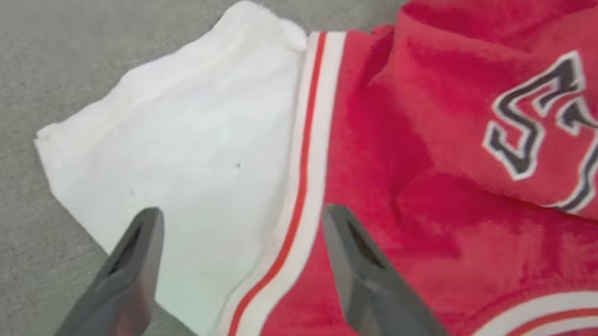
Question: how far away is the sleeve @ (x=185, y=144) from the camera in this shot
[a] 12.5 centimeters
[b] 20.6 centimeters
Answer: [b]

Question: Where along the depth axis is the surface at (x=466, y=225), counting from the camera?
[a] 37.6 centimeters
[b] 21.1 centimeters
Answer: [b]

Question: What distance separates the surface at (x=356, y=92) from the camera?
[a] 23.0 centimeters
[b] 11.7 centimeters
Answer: [a]

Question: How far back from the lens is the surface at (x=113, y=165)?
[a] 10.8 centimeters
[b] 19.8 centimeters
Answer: [b]

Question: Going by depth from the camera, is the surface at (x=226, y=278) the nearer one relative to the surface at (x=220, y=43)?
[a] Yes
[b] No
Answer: [a]

